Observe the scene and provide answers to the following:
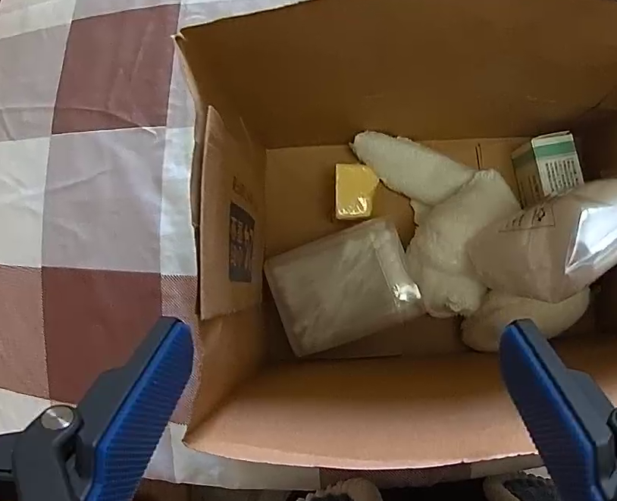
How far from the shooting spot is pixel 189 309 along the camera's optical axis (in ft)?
0.97

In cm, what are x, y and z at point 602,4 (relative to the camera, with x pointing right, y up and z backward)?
(10.3, 8.3, -12.2)

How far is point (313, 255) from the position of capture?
26.8 centimetres

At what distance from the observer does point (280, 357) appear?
0.943 ft

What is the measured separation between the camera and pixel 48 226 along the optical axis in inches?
11.60

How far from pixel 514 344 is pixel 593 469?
0.139 ft

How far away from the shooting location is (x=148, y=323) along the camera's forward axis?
0.29 m

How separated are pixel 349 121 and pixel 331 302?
103mm

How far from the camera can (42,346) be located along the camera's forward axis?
29.3 centimetres

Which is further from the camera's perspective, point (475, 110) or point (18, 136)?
point (18, 136)

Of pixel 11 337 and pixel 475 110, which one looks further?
pixel 11 337

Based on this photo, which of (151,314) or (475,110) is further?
(151,314)

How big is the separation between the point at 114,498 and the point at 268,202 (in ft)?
0.76

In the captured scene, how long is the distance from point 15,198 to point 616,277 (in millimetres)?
413

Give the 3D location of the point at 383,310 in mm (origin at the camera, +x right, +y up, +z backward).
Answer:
(42, -35, -263)

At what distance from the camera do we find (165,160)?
0.970ft

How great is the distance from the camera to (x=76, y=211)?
0.29 meters

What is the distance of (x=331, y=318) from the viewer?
269 millimetres

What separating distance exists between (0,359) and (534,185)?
390 millimetres

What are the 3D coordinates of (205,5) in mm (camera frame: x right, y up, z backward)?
(-78, 173, -298)

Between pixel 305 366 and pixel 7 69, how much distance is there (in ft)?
1.04
